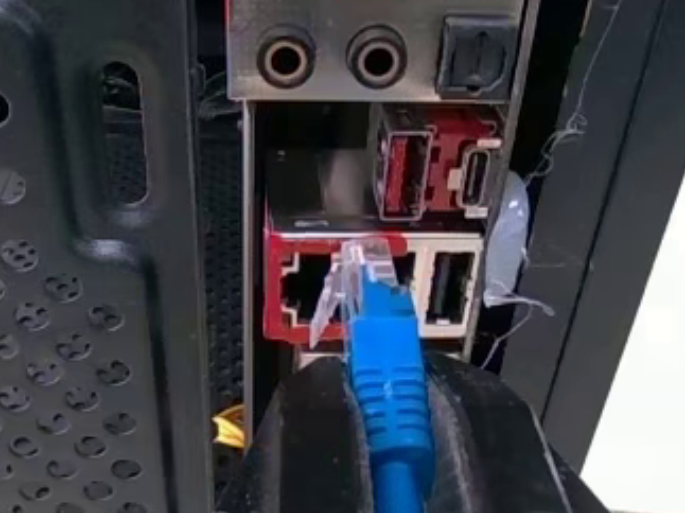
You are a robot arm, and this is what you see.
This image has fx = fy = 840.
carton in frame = nope
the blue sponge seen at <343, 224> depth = blue sponge not found
